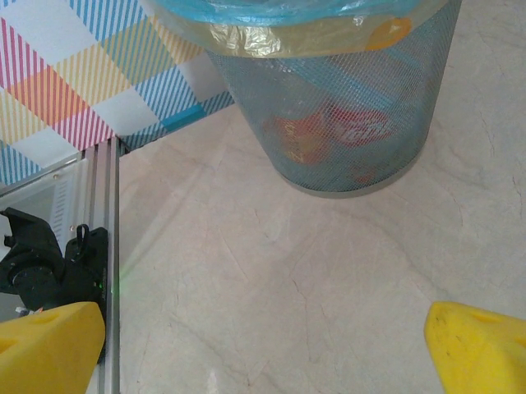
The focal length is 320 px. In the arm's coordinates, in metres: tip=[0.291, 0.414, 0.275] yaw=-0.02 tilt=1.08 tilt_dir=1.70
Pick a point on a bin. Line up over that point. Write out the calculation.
Bin: pixel (334, 90)
Going straight down, the gripper lands at: (338, 387)
Error right in the picture: about 0.039 m
Error up in the picture: about 0.192 m
Picture right, in the arm's axes = (cos(yaw), sin(yaw)) = (cos(-0.02), sin(-0.02)) = (1.000, -0.020)
Picture up, in the arm's axes = (-sin(yaw), cos(yaw)) = (0.020, 1.000)
Move = error right * picture right + error up * picture up = 0.039 * (1.000, -0.020) + 0.192 * (0.020, 1.000) = (0.043, 0.191) m
Goal = tip + move = (0.291, 0.414) + (0.043, 0.191) = (0.334, 0.605) m
Distance to move = sqrt(0.043^2 + 0.191^2) = 0.196 m
Already lined up (within 0.02 m)? 0.196 >= 0.02, so no
